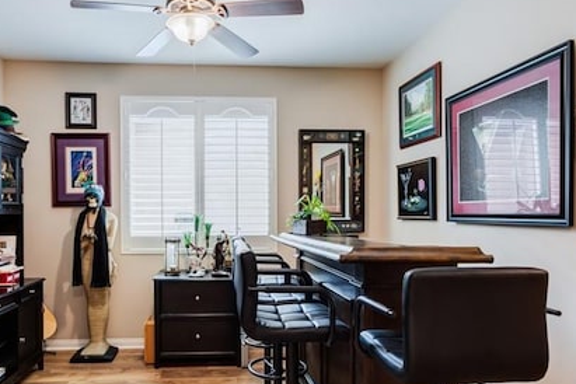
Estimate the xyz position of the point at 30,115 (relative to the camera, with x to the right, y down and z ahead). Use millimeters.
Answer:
(-2380, -705, 3609)

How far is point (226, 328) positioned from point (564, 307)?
227cm

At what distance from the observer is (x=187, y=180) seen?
152 inches

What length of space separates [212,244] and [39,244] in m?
1.59

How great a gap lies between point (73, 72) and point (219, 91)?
136 centimetres

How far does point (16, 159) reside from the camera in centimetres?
318

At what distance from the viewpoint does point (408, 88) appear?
150 inches

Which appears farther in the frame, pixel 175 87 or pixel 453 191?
pixel 175 87

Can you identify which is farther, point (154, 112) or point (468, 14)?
point (154, 112)

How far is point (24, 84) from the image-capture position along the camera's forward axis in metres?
3.60

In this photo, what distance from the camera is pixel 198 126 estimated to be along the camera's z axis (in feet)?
12.9

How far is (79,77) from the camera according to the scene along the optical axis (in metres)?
3.72

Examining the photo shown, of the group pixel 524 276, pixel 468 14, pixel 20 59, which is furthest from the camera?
pixel 20 59

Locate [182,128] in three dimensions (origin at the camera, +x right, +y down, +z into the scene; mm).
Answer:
(-1011, -602, 3891)

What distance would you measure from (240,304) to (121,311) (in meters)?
2.50

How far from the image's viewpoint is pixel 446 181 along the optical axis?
10.6 ft

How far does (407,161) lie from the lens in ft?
12.6

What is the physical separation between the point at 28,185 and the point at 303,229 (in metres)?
2.66

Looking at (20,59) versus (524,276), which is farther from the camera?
(20,59)

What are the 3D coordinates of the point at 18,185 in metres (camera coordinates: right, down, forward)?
(-2.23, -0.05, 3.21)

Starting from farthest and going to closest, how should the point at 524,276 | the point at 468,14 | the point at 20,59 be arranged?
the point at 20,59, the point at 468,14, the point at 524,276

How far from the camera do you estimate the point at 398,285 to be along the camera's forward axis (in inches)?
70.8

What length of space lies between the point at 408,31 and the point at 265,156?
1580 mm
